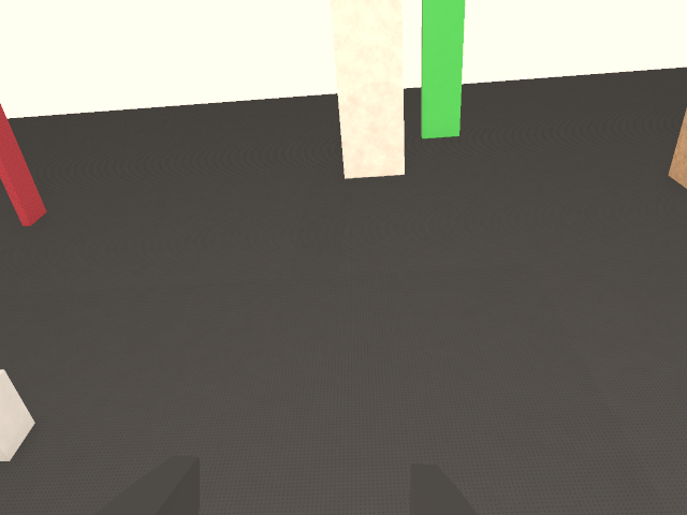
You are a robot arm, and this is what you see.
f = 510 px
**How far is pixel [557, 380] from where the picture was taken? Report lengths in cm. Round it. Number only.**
137

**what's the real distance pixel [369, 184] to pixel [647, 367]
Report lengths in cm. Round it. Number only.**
156

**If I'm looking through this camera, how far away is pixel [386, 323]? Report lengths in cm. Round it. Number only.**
163

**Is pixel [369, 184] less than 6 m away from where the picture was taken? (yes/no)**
Yes

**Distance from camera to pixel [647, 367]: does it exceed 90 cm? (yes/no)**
Yes

